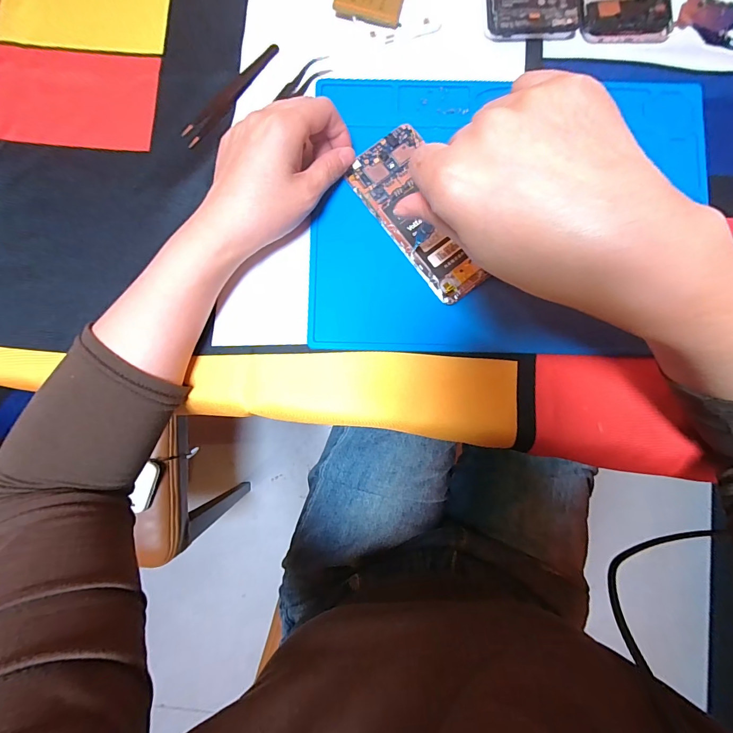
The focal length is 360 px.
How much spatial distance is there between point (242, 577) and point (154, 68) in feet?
3.731

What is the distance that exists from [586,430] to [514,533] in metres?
0.213

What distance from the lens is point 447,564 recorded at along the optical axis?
38.5 cm

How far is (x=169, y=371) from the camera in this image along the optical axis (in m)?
0.260

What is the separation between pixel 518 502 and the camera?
0.434 m

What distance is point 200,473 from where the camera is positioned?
3.440 feet

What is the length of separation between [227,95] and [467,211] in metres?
0.275

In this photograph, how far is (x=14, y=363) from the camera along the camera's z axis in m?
0.303

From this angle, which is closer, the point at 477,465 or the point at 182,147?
the point at 182,147

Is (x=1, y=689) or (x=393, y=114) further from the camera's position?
(x=393, y=114)

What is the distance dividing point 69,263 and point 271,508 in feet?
2.919

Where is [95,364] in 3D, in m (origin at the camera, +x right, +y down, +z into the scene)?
(-0.177, -0.002, 0.235)

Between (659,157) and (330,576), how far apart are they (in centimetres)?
52.7

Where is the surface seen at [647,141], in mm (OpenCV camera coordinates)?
(240, -192, 308)

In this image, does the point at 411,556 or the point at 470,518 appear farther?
the point at 470,518

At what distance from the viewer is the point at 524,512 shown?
1.419 ft

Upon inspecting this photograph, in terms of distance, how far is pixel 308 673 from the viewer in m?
0.193

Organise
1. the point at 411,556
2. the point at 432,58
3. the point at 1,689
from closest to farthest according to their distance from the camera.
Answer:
the point at 1,689, the point at 432,58, the point at 411,556

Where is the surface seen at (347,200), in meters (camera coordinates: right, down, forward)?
(-0.015, -0.135, 0.293)

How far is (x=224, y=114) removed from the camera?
1.003 feet

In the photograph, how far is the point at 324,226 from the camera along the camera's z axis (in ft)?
0.960

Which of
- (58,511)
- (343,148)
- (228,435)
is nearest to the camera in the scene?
(58,511)

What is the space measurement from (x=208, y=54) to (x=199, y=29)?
0.024m
